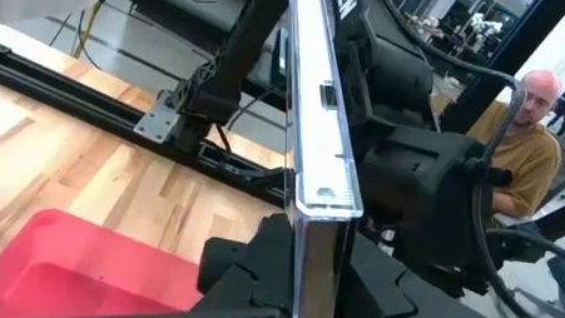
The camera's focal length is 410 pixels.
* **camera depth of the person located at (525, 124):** 1788 mm
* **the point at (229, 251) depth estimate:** 299 mm
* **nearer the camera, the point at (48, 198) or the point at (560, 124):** the point at (48, 198)
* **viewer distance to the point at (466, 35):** 4700 mm
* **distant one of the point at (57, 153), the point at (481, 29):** the point at (481, 29)
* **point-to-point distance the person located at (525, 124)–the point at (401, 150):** 1834 mm
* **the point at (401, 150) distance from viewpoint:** 254 mm
